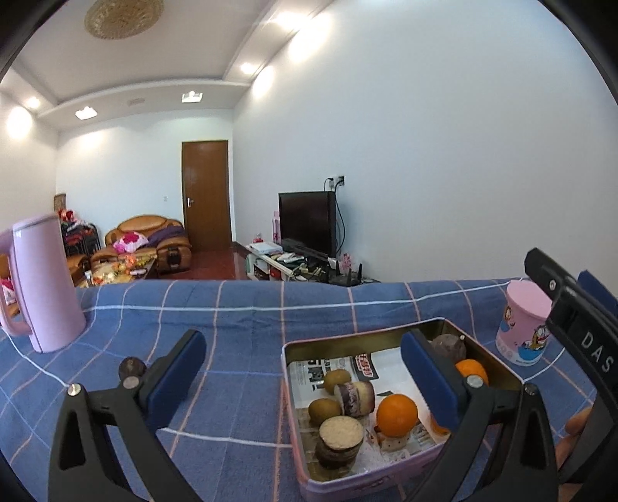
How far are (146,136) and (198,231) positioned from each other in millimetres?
2084

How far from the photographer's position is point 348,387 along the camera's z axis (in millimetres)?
176

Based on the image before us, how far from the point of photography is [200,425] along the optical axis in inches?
6.36

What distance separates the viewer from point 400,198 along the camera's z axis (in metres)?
1.18

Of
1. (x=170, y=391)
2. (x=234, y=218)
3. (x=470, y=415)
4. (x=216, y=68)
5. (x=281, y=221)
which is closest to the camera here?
(x=470, y=415)

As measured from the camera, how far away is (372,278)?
145.2 cm

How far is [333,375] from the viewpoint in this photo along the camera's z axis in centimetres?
20.6

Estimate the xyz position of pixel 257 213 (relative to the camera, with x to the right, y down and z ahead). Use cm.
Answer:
(-60.4, -68.5, 310.1)

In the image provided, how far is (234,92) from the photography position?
10.062 feet

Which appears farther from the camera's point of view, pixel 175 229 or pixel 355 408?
pixel 175 229

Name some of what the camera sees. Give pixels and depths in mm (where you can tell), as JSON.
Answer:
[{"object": "pink jug", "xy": [43, 286]}, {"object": "small dark fruit", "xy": [132, 368], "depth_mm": 194}, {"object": "pink tin box", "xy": [297, 456], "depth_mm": 110}, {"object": "dark purple fruit", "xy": [448, 346], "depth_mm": 198}]

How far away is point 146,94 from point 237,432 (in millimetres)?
4245

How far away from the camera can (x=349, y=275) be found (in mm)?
1271

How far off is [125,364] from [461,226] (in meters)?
1.19

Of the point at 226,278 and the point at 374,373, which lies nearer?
the point at 374,373

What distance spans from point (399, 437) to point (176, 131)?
4.71 metres

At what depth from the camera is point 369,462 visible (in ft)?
0.42

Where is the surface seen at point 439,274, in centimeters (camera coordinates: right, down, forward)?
(68.1, 5.2, 103.0)
